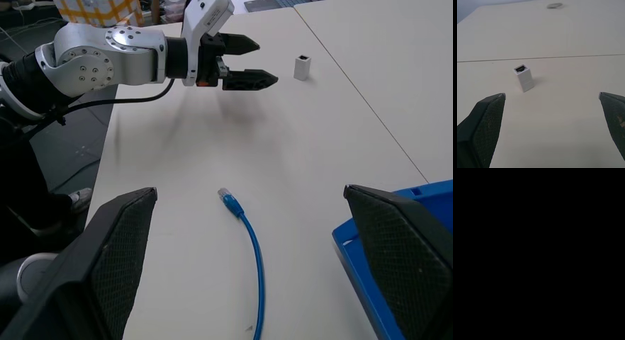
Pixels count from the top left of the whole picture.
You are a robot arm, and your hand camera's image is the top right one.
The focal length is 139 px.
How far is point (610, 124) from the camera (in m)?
0.086
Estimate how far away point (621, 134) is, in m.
0.073
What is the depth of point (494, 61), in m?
0.285
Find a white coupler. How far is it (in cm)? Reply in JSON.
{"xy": [523, 77], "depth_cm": 19.3}
